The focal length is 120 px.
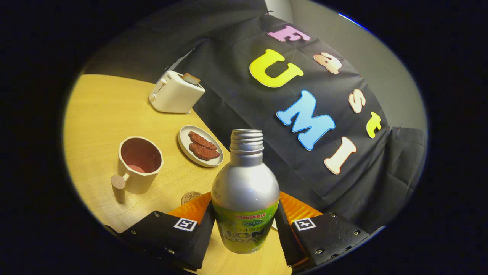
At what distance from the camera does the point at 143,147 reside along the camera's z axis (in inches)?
6.81

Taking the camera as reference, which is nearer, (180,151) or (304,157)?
(180,151)

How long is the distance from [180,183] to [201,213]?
0.22 metres

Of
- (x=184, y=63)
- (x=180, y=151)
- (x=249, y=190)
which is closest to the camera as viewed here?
(x=249, y=190)

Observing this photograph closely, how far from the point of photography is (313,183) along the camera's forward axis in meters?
0.71

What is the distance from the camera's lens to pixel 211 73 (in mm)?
714

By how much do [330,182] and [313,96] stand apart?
66.8 centimetres

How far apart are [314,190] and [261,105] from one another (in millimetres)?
731

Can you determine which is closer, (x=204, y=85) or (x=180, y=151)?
(x=180, y=151)

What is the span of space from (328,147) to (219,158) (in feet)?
2.15

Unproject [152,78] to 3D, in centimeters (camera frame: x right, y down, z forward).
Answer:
(-72.3, -55.9, 61.6)

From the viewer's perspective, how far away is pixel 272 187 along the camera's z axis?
98 mm

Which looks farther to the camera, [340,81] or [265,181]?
[340,81]

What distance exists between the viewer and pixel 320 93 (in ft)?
2.13

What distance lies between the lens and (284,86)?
67.3 centimetres

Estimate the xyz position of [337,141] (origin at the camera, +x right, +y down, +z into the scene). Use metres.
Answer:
(0.593, -0.010, 0.666)

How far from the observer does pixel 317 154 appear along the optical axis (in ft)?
2.27

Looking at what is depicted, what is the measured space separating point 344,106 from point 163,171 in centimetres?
102.4

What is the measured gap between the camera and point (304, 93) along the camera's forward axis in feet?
2.17

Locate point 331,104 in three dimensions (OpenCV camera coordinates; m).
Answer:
(0.554, -0.288, 0.646)

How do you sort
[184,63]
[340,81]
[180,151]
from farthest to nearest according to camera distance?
[184,63] > [340,81] > [180,151]

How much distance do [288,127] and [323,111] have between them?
0.869 feet

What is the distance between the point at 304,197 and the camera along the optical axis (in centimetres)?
72.4
